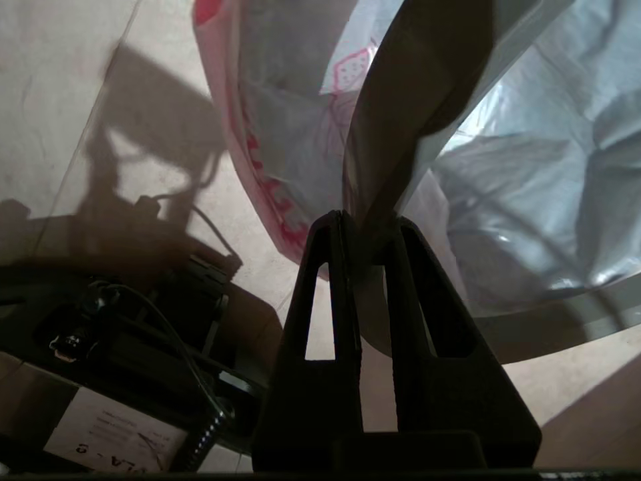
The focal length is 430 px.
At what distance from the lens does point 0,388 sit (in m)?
0.332

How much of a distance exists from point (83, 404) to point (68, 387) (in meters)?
0.019

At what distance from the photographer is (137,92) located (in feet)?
1.533

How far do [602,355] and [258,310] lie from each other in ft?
1.653

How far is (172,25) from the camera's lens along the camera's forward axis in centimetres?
43.7

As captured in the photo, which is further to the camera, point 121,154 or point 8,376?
point 121,154

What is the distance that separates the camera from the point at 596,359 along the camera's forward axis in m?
0.617

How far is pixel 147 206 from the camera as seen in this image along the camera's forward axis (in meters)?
0.530

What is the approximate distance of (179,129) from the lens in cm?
48.4

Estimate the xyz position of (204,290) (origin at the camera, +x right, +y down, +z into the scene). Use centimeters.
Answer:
(-12.7, 5.5, 47.5)

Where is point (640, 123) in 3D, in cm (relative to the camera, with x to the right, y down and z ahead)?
(16.6, -6.1, 21.7)

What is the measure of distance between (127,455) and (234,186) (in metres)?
0.295

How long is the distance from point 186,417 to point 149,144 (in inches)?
11.96

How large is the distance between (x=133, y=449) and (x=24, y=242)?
1.177 ft

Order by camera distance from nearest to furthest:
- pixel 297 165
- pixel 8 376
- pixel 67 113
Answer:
pixel 297 165 < pixel 8 376 < pixel 67 113

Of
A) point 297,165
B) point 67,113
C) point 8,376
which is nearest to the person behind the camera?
point 297,165

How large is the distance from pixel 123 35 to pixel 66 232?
0.261 meters

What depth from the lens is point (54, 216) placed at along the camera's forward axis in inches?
21.49

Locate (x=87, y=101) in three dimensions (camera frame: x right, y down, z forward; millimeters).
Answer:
(-256, -153, 475)

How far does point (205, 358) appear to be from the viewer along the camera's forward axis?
1.349 ft

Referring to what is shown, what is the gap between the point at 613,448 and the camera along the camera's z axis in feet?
2.321

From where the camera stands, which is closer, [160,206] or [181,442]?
[181,442]

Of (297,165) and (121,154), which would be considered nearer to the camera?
(297,165)
